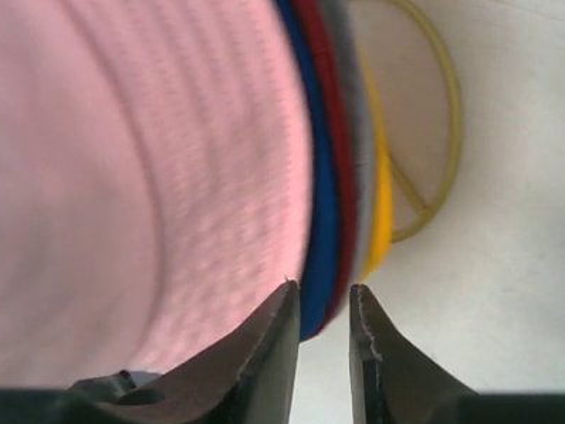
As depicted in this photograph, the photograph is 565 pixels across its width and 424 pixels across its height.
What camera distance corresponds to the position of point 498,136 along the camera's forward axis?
0.803 ft

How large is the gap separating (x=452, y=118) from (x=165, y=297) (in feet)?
0.529

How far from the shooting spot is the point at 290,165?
16.5 centimetres

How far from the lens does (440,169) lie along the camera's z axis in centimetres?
27.7

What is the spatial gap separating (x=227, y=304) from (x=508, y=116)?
0.149m

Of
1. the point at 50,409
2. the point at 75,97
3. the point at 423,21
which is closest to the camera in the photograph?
the point at 50,409

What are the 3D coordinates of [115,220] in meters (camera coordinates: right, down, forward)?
(-0.050, 0.003, 0.174)

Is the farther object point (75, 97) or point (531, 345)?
point (531, 345)

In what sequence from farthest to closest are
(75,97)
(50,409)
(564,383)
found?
(564,383) → (75,97) → (50,409)

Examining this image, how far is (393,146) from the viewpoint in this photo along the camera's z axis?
30.4cm

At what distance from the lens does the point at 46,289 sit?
17.4cm

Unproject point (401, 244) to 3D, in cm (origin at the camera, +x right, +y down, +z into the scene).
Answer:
(6.8, 1.9, 31.4)

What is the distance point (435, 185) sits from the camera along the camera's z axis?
283 mm

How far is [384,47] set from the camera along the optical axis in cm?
29.6

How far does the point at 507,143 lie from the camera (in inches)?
9.50

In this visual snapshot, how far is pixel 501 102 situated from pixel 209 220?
0.146 metres

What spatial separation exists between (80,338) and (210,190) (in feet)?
0.215

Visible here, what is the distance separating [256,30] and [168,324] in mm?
100

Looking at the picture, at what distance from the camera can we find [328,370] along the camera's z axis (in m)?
0.408

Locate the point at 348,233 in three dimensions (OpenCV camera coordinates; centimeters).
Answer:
(2.2, 0.7, 18.0)

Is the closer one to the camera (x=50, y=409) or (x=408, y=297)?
(x=50, y=409)

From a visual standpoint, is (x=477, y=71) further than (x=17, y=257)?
Yes

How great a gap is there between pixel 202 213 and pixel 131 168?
0.080 feet
